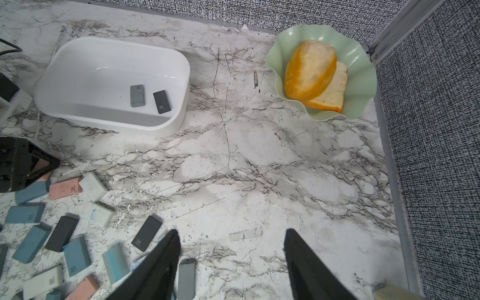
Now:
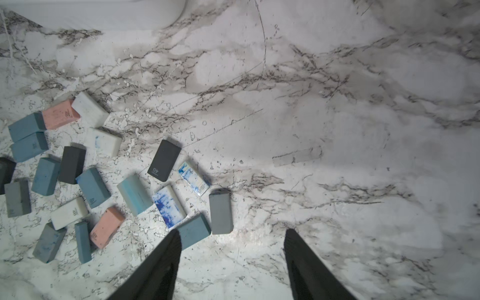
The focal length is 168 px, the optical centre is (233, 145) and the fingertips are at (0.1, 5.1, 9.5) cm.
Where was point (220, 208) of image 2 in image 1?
[186, 276]
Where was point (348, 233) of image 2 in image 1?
[280, 298]
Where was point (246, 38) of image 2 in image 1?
[218, 150]
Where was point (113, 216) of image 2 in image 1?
[90, 284]
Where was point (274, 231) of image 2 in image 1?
[227, 298]
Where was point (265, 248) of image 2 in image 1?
out of view
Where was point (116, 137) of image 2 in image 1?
[110, 211]
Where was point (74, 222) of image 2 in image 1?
[46, 292]
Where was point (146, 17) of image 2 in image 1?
[152, 131]
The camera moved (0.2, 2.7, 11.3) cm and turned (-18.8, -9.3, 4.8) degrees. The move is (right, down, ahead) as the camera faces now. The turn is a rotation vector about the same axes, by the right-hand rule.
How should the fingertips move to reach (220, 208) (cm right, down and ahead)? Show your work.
In image 1: (186, 276)
Lens distortion: small
With the camera's turn undone = (186, 276) rotated by (18.8, 9.3, -4.8) degrees = (227, 203)
Disparity in x = 227 - 220 = 7 px, too small to triangulate
Depth ≈ 20.4 cm
Right of the camera ≈ -1.6 cm
Down from the camera ≈ 7.1 cm
From the fingertips = (right, down, depth) - fingertips = (-1.6, 7.1, 20.4) - (0.1, 5.1, 9.5) = (-1.7, 2.0, 10.9) cm
Between the fingers? no
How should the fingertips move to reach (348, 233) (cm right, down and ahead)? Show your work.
In image 1: (280, 298)
Lens distortion: small
With the camera's turn undone = (280, 298) rotated by (18.8, 9.3, -4.8) degrees = (307, 219)
Disparity in x = 307 - 348 = -41 px
Pixels from centre = 307 - 233 = 74 px
Depth = (focal length · move right - pixels from centre · move ahead) / disparity = (168 · 0.2 - 74 · 11.3) / (-41) = (33.6 - 836.2) / (-41) = -802.6 / (-41) = 19.6 cm
Right of the camera ≈ 13.4 cm
Down from the camera ≈ 9.6 cm
From the fingertips = (right, down, depth) - fingertips = (13.4, 9.6, 19.6) - (0.1, 5.1, 9.5) = (13.3, 4.5, 10.1) cm
Between the fingers? no
